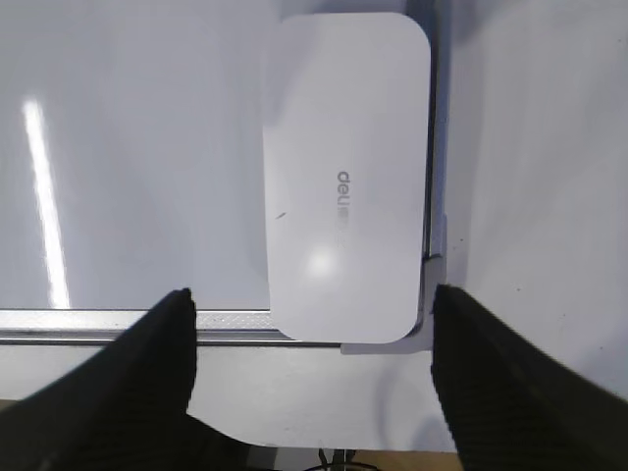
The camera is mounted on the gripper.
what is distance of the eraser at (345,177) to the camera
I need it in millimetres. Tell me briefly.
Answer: About 182 mm from the camera.
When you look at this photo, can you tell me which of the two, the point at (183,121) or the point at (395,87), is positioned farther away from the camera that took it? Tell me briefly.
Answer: The point at (183,121) is the farther one.
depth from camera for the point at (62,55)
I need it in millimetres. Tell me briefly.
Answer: 212 mm.
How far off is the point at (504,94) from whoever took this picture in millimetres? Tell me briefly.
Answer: 212 mm or so.
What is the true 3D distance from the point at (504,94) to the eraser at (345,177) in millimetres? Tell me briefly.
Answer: Approximately 86 mm.
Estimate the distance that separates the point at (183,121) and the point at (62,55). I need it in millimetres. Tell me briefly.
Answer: That's roughly 58 mm.
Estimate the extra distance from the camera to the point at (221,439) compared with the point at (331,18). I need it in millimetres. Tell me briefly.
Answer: About 93 mm.
